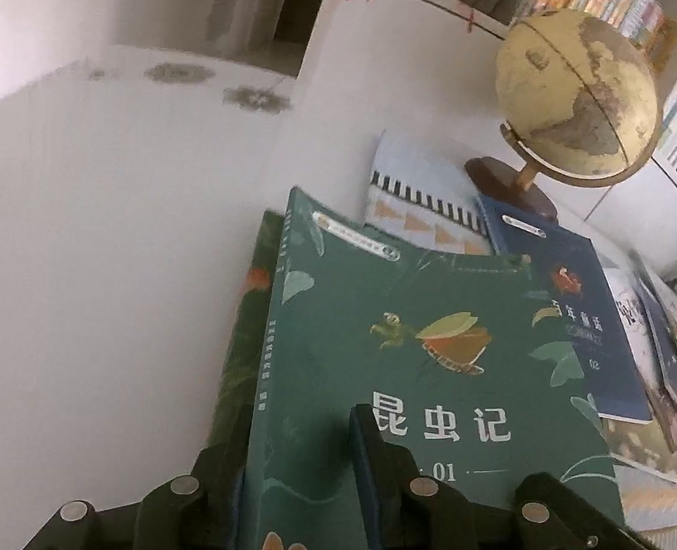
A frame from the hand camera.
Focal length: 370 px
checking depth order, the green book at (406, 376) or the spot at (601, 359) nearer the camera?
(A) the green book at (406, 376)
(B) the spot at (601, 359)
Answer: A
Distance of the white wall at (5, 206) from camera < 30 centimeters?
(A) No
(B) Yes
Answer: B
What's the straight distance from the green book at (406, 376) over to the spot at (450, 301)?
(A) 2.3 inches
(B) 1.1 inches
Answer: A
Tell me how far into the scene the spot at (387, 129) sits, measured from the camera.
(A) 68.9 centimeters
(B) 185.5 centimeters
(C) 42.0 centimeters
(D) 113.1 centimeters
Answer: C
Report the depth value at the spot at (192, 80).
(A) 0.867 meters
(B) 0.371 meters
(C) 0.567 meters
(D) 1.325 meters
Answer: B
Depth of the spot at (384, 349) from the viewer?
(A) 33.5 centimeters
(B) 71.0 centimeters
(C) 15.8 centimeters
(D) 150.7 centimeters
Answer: C
